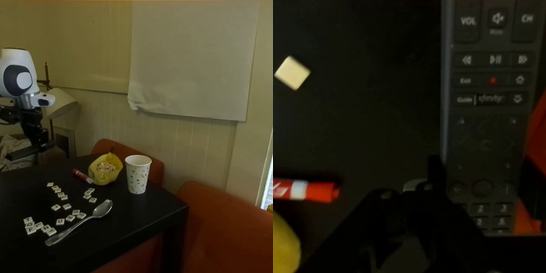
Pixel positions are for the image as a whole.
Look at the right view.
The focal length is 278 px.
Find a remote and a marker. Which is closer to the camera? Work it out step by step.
Remote: at (489, 118), depth ≈ 14.4 cm
Marker: at (275, 190), depth ≈ 25.7 cm
Comparison: 14.4 < 25.7
Answer: remote
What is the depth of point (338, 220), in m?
0.308
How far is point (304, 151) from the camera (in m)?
0.259
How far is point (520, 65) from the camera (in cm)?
13.4
